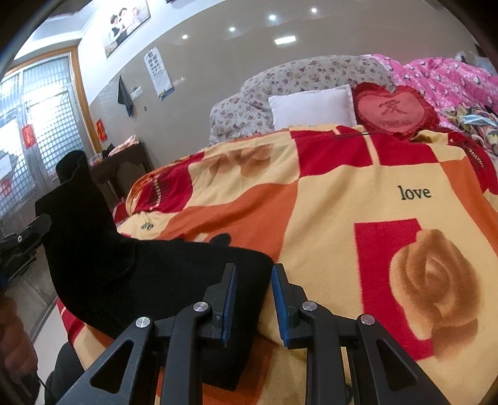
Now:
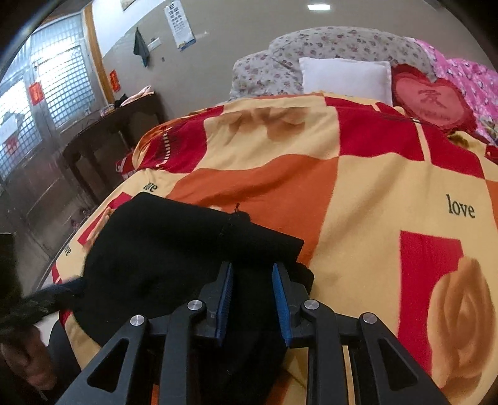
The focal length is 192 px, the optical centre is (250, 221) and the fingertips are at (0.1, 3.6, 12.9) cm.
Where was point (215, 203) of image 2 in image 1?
[203, 230]
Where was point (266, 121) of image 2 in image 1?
[239, 161]
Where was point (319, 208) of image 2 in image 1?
[283, 220]
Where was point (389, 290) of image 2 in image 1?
[348, 268]
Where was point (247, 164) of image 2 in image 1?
[227, 198]
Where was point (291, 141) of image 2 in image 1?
[260, 174]
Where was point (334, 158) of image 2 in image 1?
[295, 181]
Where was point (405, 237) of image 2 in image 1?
[358, 227]
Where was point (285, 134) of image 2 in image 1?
[256, 169]
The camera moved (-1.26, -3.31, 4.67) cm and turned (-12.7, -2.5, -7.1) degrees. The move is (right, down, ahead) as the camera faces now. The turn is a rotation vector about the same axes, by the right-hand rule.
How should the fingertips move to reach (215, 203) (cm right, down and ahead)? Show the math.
In image 1: (203, 230)
Lens distortion: small
With the camera's turn undone = (203, 230) rotated by (12.7, 2.5, 7.1) degrees = (213, 182)
Parallax in y = 182 - 203 = -21 px
Pixels from centre = 182 - 221 = -39 px
Depth = (focal length × move down - pixels from centre × move ahead) / parallax = (192 × (-3.31) - (-39) × 4.67) / (-21) = (-635.52 - (-182.13)) / (-21) = -453.39 / (-21) = 21.6 cm
Right of the camera = (x - centre x) × depth / focal length = (215 - 250) × 21.6 / 192 = -3.9 cm
Down from the camera = (y - centre y) × depth / focal length = (203 - 221) × 21.6 / 192 = -2.0 cm
From the fingertips = (right, down, depth) - fingertips = (-3.9, -2.0, 21.6) - (0.1, 3.6, 12.9) = (-4.0, -5.6, 8.7) cm
Would the fingertips close on that exact spot? no
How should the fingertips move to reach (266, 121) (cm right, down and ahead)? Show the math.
In image 1: (239, 161)
Lens distortion: too large to triangulate
Depth ≈ 27.9 cm
Right of the camera ≈ 2.6 cm
Down from the camera ≈ -16.0 cm
From the fingertips = (right, down, depth) - fingertips = (2.6, -16.0, 27.9) - (0.1, 3.6, 12.9) = (2.5, -19.6, 15.0) cm
Would the fingertips close on that exact spot? no
